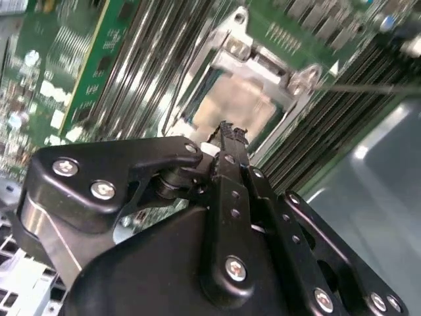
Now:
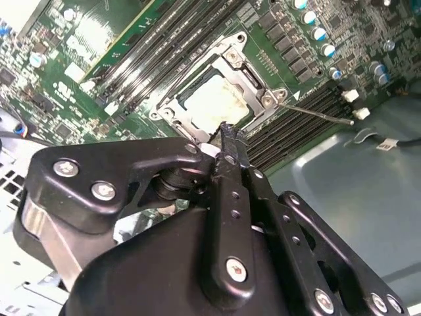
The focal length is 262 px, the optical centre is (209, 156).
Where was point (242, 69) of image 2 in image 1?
[252, 57]
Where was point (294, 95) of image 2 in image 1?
[331, 70]
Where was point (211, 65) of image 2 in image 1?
[211, 65]
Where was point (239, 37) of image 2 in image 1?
[236, 18]
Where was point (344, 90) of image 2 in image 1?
[404, 42]
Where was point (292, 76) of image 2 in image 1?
[322, 45]
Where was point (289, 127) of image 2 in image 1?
[335, 112]
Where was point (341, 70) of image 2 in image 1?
[391, 14]
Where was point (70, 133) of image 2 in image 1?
hidden
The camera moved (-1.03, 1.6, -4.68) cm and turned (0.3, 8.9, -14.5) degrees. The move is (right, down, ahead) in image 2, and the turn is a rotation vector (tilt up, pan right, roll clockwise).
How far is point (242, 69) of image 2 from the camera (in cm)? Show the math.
Same point in image 1: (252, 57)
Lens distortion: small
Without the rotation = (252, 57) rotated by (-0.3, -8.9, 14.5) degrees = (234, 69)
Shift in x = 234 − 242 = -8 px, too small to triangulate
Depth ≈ 20.3 cm
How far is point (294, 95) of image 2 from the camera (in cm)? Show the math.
Same point in image 1: (331, 70)
Lens distortion: small
Without the rotation = (331, 70) rotated by (-0.3, -8.9, 14.5) degrees = (301, 103)
Shift in y = 103 − 95 = 8 px, too small to triangulate
Depth ≈ 21.6 cm
